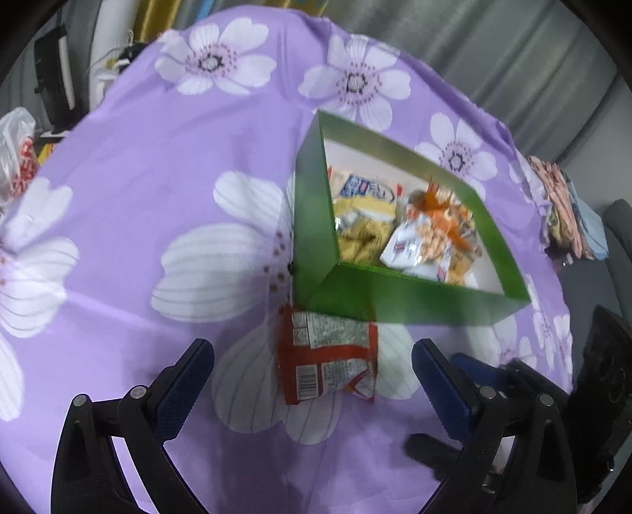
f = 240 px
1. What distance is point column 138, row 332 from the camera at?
Around 11.6 cm.
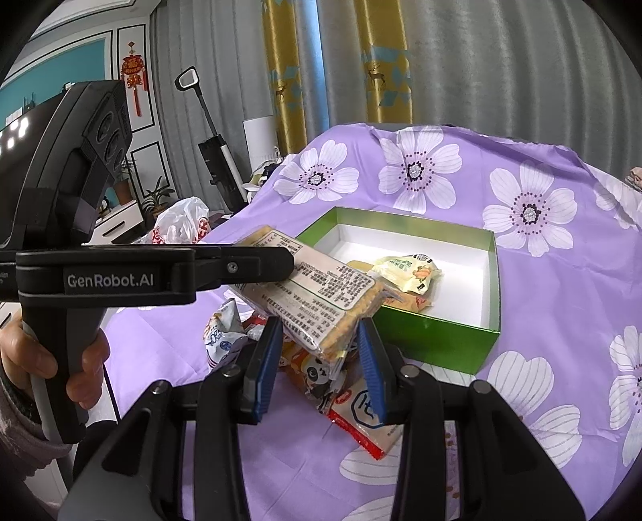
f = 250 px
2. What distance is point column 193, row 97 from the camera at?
Around 136.8 cm.
